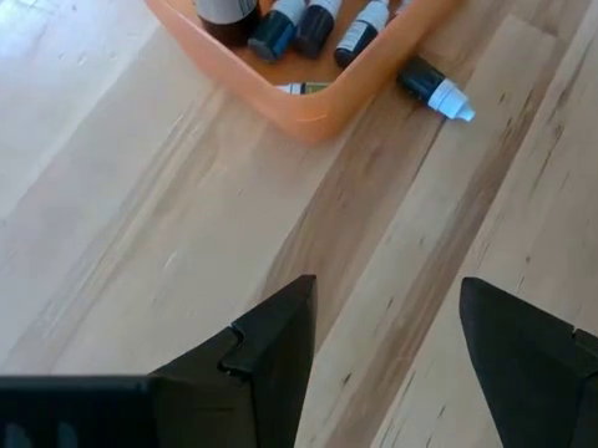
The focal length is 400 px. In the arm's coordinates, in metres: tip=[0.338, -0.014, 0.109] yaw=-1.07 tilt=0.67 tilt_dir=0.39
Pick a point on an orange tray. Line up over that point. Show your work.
Orange tray: pixel (313, 116)
Spot straight below the gripper: (363, 327)
Gap right in the picture: about -0.027 m
Gap up in the picture: about 0.096 m
Picture right, in the arm's axes = (cos(yaw), sin(yaw)) = (cos(-1.07), sin(-1.07)) = (0.480, -0.877)
Picture up, in the arm's axes = (-sin(yaw), cos(yaw)) = (0.877, 0.480)
Move = gap right * picture right + gap up * picture up = -0.027 * (0.480, -0.877) + 0.096 * (0.877, 0.480) = (0.071, 0.070) m
Goal = tip + move = (0.338, -0.014) + (0.071, 0.070) = (0.409, 0.056) m
Distance to move = sqrt(0.071^2 + 0.070^2) = 0.100 m
Lined up already (within 0.02 m)? 0.100 >= 0.02, so no
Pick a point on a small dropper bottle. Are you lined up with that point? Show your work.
Small dropper bottle: pixel (424, 81)
Spot straight below the gripper: (363, 327)
Gap right in the picture: about 0.032 m
Gap up in the picture: about 0.132 m
Picture right, in the arm's axes = (cos(yaw), sin(yaw)) = (cos(-1.07), sin(-1.07)) = (0.480, -0.877)
Picture up, in the arm's axes = (-sin(yaw), cos(yaw)) = (0.877, 0.480)
Move = gap right * picture right + gap up * picture up = 0.032 * (0.480, -0.877) + 0.132 * (0.877, 0.480) = (0.131, 0.035) m
Goal = tip + move = (0.338, -0.014) + (0.131, 0.035) = (0.469, 0.021) m
Distance to move = sqrt(0.131^2 + 0.035^2) = 0.136 m
Lined up (within 0.02 m)? 0.136 >= 0.02, so no
